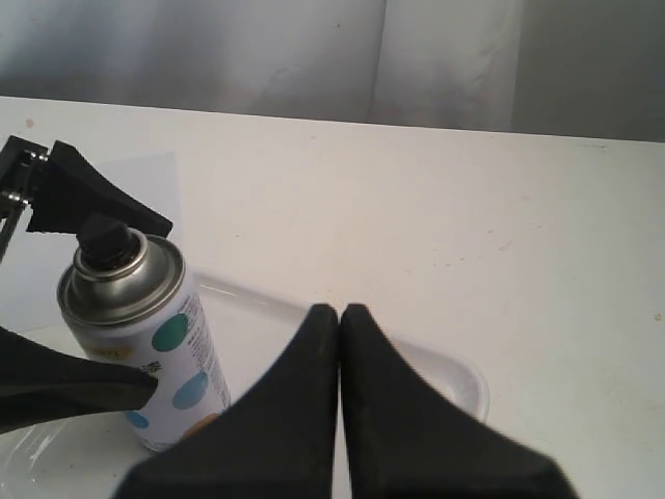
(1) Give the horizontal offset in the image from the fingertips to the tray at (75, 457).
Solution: Left 0.155 m
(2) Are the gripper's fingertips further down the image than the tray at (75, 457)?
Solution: No
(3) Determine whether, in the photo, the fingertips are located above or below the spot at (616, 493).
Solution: Above
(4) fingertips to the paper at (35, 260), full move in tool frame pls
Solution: Left 0.247 m; down 0.104 m; forward 0.301 m
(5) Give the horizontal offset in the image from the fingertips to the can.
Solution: Left 0.089 m
